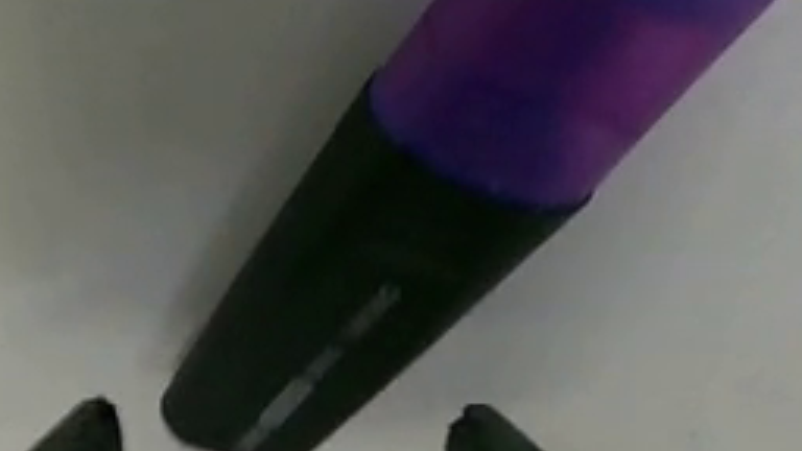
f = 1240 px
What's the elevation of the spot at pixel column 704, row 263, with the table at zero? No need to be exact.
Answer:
Its height is 0 centimetres.
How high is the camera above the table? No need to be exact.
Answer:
It's 10 centimetres up.
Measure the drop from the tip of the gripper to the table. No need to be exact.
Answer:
The tips are 2 centimetres up.
